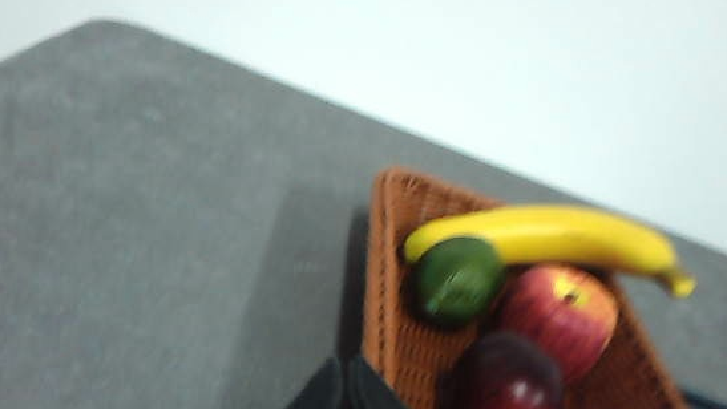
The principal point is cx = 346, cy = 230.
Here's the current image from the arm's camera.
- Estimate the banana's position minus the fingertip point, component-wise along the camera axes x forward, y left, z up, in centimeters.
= (32.6, -13.3, 2.8)
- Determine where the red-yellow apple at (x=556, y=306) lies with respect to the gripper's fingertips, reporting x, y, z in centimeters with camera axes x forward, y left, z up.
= (24.2, -12.6, -1.6)
